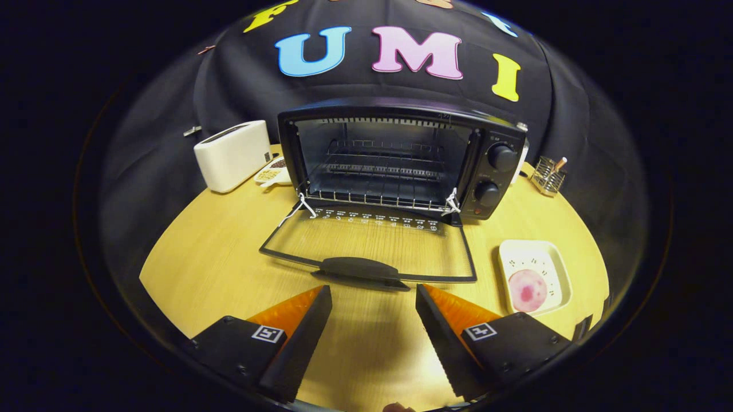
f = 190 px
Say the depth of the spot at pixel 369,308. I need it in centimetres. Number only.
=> 19.1
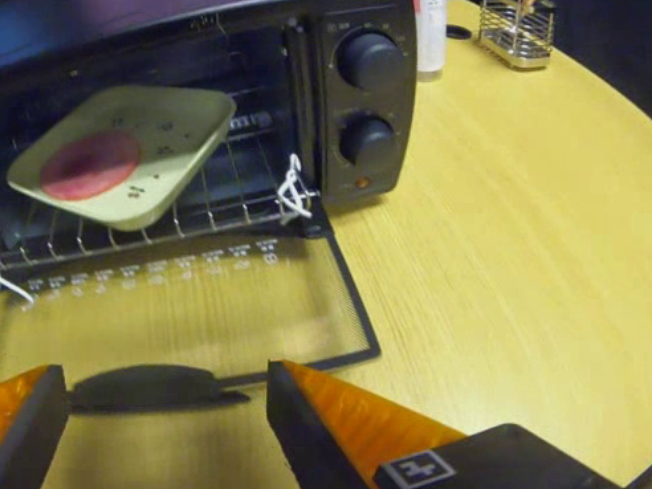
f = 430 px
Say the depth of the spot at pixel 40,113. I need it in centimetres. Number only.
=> 31.5
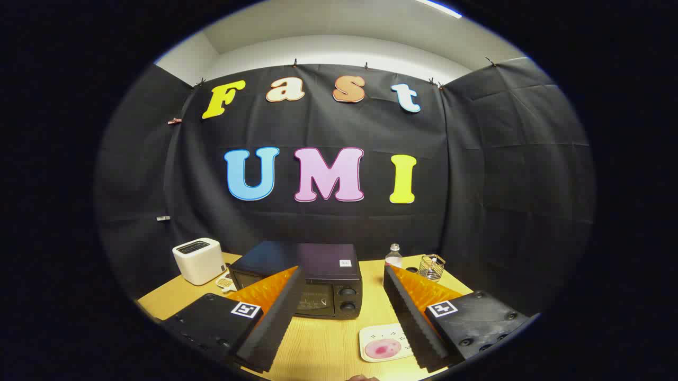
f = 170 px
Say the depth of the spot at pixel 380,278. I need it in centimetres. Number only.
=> 60.6
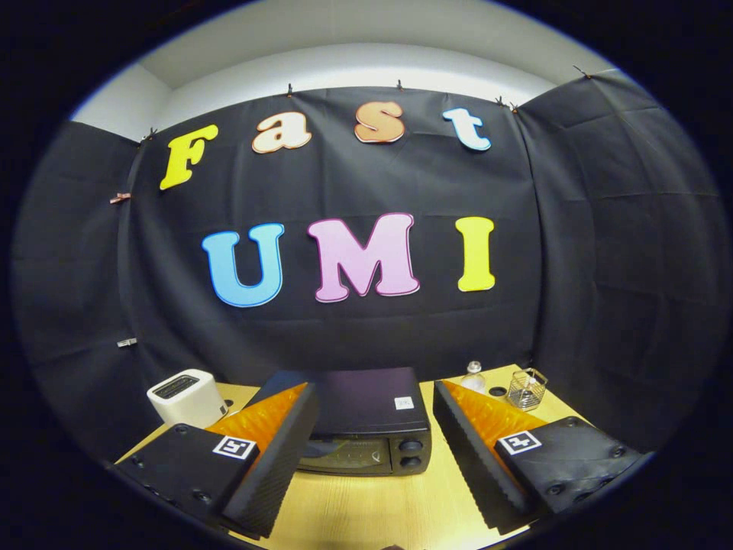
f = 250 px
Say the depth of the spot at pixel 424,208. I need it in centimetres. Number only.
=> 83.8
